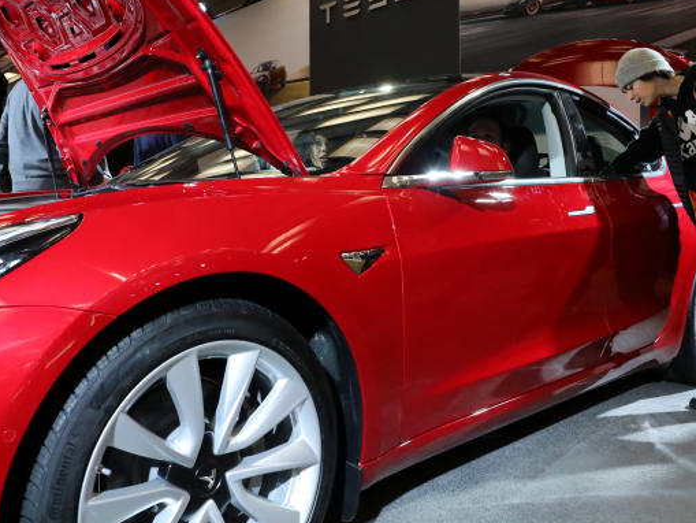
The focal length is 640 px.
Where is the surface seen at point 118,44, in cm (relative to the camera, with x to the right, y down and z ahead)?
(-62, -59, 164)

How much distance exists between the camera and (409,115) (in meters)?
1.66

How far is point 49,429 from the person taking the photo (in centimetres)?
94

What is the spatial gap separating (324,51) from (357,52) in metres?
0.57

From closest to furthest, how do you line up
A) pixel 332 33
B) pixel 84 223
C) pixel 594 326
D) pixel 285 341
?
pixel 84 223 < pixel 285 341 < pixel 594 326 < pixel 332 33

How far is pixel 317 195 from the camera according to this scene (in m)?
1.34

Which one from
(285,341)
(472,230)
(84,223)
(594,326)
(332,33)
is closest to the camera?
(84,223)

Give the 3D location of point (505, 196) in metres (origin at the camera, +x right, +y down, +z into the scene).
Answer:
(0.40, -0.17, 1.72)

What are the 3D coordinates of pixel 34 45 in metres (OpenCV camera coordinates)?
(-1.01, -0.69, 1.91)

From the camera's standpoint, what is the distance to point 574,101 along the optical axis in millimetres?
2293

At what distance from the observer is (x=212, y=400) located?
4.10 ft

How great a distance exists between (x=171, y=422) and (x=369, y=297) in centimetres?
47

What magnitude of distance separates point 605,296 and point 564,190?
352 millimetres

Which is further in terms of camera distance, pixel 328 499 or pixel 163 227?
pixel 328 499

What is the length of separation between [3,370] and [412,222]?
2.95 ft

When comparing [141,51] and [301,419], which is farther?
[141,51]

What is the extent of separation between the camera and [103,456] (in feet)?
3.35

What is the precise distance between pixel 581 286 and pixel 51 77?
68.6 inches

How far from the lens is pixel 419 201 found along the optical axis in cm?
149

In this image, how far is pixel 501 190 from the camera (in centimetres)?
172

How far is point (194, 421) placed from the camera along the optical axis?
43.6 inches

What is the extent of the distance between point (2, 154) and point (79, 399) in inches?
95.0

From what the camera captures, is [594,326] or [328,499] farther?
[594,326]
